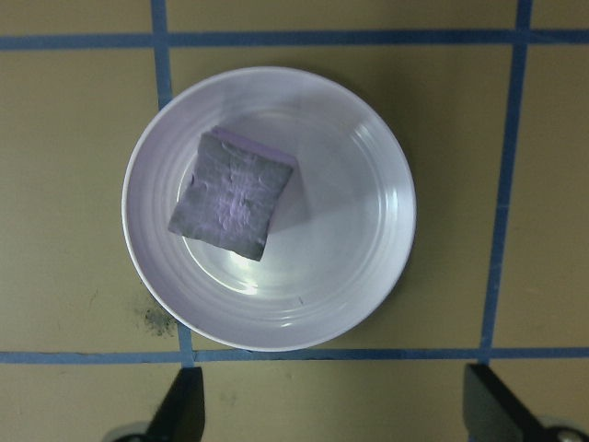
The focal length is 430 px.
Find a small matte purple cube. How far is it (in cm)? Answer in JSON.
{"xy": [225, 207], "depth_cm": 28.9}
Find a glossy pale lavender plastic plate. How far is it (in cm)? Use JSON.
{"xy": [340, 238], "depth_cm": 33.2}
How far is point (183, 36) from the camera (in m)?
0.299
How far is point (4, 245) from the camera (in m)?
0.337
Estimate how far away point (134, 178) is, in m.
0.303
